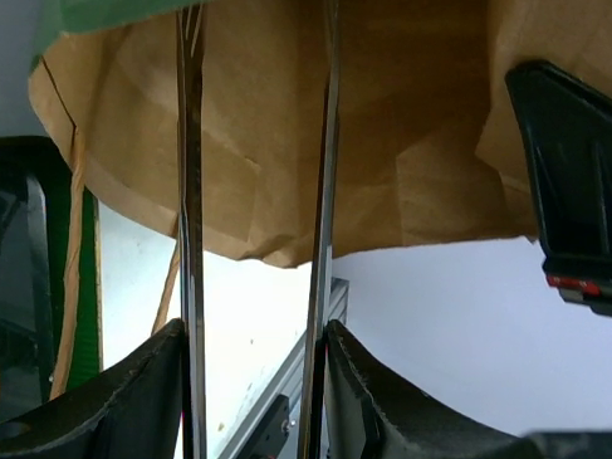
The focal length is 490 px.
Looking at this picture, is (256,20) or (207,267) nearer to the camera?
(256,20)

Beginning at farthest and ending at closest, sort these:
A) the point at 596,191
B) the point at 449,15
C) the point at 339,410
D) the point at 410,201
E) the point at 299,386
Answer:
1. the point at 299,386
2. the point at 449,15
3. the point at 410,201
4. the point at 596,191
5. the point at 339,410

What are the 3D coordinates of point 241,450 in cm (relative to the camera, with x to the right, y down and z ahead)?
(-5.9, 20.5, 44.6)

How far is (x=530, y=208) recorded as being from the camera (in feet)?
0.73

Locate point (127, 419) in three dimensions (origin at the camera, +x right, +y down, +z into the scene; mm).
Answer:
(-30, 32, 80)

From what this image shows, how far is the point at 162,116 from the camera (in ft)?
0.67

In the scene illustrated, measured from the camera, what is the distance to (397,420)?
0.253 ft

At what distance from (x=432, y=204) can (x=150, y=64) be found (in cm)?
13.9

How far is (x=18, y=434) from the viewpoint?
6.6 cm

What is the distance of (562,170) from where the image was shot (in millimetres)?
192

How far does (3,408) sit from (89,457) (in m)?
0.18

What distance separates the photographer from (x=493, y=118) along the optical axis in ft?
0.67

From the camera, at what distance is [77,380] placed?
22.4 cm

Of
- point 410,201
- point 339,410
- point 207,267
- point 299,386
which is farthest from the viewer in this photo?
point 299,386

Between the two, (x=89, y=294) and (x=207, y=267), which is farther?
(x=207, y=267)

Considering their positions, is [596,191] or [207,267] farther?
[207,267]

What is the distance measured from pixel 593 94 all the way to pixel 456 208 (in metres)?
0.08

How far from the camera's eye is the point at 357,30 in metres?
0.29

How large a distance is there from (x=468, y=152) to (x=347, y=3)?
0.12m

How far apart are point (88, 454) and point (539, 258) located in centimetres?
55.9

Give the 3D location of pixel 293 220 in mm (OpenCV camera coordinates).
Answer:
(-7, -5, 264)

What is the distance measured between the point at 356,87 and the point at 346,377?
0.21 meters

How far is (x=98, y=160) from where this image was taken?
0.17 metres
